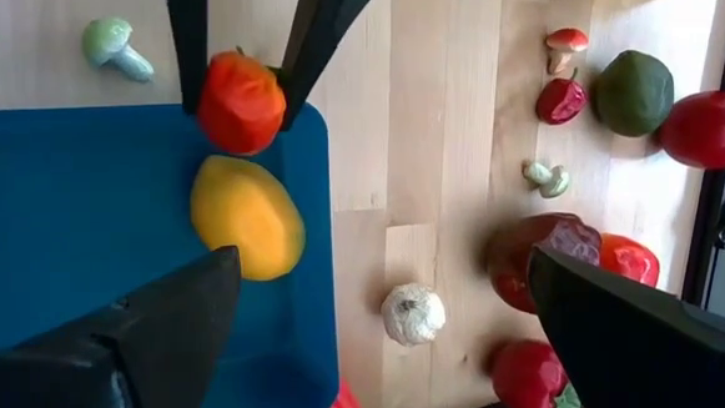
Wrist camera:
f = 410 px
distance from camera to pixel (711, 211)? 452 millimetres
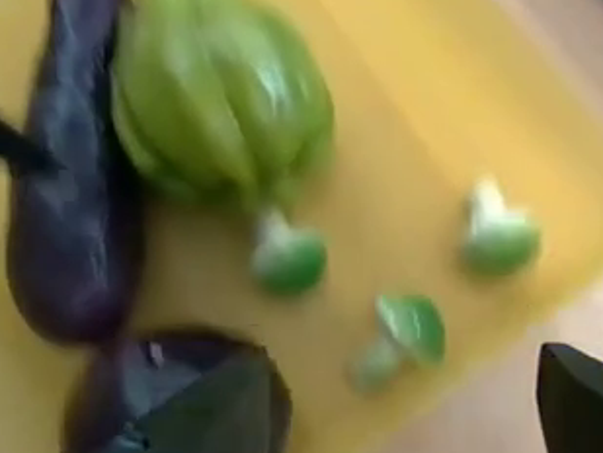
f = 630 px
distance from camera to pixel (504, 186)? 240 millimetres
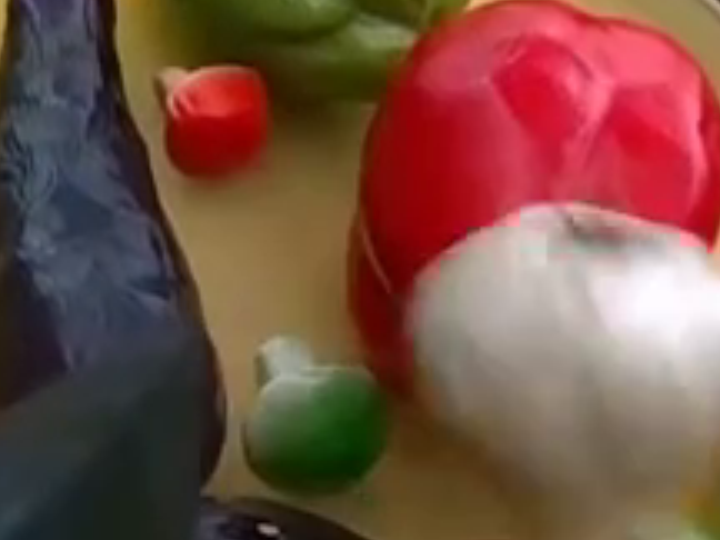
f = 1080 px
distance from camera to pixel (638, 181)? 193 millimetres
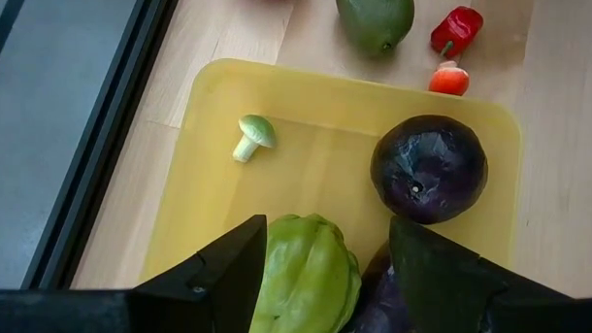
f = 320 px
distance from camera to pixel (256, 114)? 248 millimetres
